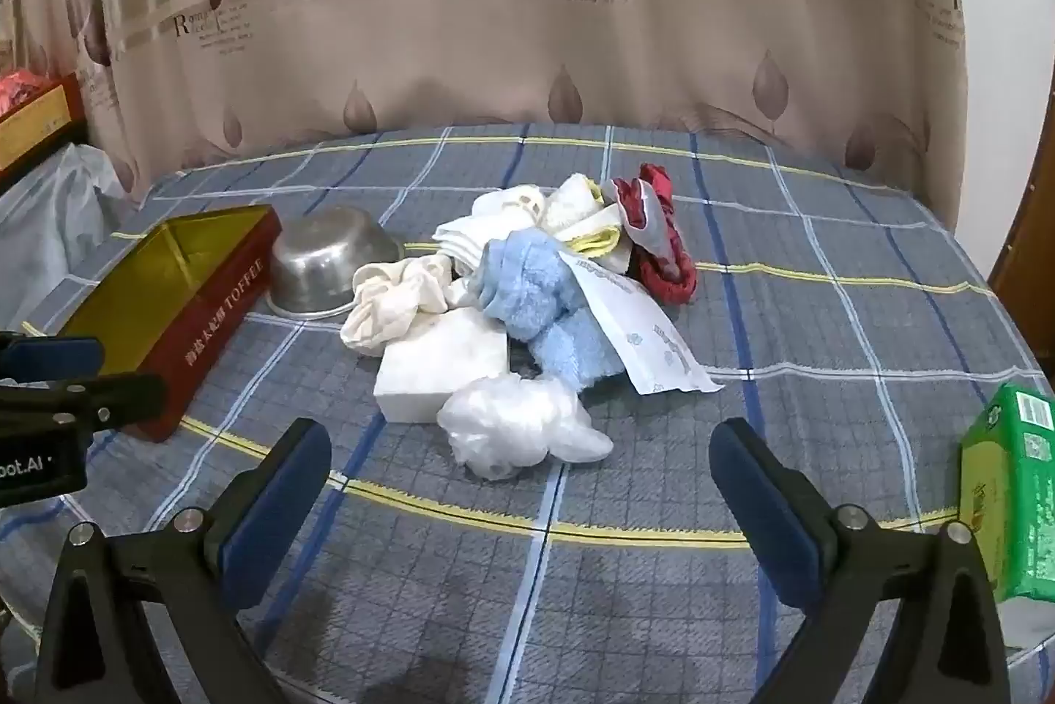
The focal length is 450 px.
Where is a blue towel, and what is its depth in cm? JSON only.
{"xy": [525, 287], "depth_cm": 23.8}
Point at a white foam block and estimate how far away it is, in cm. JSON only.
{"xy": [448, 350], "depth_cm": 24.3}
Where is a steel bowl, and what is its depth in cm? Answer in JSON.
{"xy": [318, 251], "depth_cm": 31.5}
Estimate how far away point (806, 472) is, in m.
0.185
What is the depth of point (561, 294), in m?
0.248
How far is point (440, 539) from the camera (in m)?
0.181
